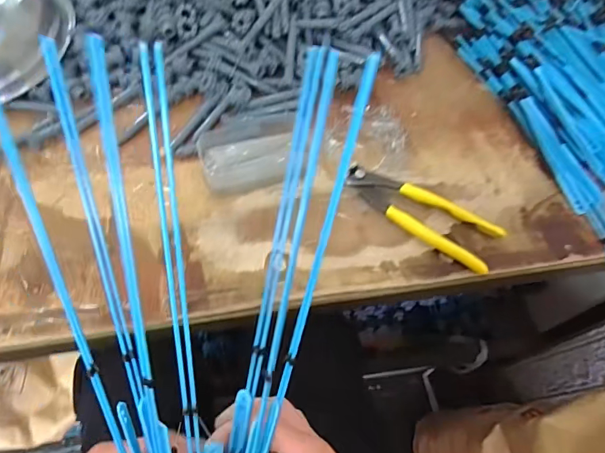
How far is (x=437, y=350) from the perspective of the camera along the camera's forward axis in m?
1.180

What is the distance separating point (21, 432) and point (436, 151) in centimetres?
78.0

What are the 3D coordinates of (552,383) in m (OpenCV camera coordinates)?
(0.580, 0.368, 1.074)

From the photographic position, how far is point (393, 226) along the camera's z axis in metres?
0.455

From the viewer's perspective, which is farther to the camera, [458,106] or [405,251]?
[458,106]

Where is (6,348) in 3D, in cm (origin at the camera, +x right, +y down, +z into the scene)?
(-25.7, 10.6, 35.6)

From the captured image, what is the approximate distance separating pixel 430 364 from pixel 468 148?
82.4 centimetres

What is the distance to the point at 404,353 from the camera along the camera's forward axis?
3.963ft

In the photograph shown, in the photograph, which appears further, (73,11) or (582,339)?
(582,339)

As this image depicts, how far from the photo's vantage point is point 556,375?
1061 millimetres

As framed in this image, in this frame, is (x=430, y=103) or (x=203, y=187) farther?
(x=430, y=103)

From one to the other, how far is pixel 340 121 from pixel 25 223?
1.191ft

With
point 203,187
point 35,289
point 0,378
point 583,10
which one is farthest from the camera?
point 0,378

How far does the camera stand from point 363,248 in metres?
0.443

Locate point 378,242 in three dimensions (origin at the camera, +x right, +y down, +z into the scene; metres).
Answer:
(0.075, 0.016, 0.447)

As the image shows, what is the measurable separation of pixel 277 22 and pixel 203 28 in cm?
9.2

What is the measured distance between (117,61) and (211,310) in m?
0.334

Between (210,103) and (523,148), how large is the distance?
36.7 cm

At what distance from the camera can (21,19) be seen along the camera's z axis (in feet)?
1.530

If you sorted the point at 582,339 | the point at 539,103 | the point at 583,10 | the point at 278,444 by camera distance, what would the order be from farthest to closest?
the point at 582,339
the point at 583,10
the point at 539,103
the point at 278,444

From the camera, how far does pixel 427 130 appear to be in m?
0.529

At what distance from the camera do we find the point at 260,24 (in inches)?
21.26

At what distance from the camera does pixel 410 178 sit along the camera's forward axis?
493 mm
